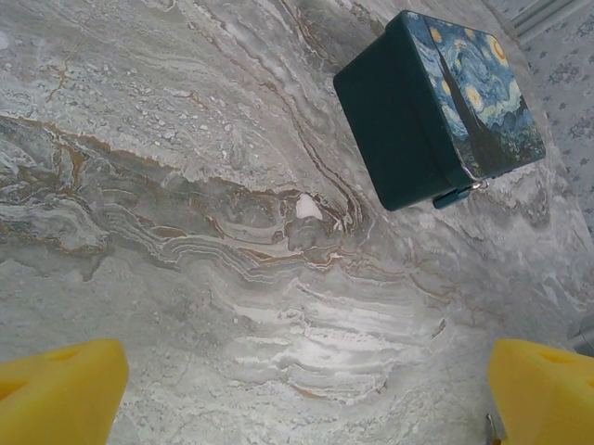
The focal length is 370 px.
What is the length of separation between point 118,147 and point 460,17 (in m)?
0.547

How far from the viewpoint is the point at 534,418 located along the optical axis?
0.250 ft

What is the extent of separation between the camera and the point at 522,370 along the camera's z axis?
0.080 metres

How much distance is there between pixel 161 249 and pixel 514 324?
347mm

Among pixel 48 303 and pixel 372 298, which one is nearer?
pixel 48 303

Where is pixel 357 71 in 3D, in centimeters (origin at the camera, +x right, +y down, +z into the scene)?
(4.3, -11.7, 28.0)

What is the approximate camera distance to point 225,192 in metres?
0.210

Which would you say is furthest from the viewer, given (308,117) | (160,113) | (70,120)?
(308,117)

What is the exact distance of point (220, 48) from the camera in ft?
0.787

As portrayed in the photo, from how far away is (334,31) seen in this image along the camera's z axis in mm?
325

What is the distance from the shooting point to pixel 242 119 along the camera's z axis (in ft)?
0.764

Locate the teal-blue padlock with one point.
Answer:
[455, 195]

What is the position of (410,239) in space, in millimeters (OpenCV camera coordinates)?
(90, 14, 300)

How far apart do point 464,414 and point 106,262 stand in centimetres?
27.4

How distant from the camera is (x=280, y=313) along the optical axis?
8.19 inches

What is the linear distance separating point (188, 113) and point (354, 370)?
18.5cm

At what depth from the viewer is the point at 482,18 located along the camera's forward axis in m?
0.589

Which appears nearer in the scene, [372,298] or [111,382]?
[111,382]
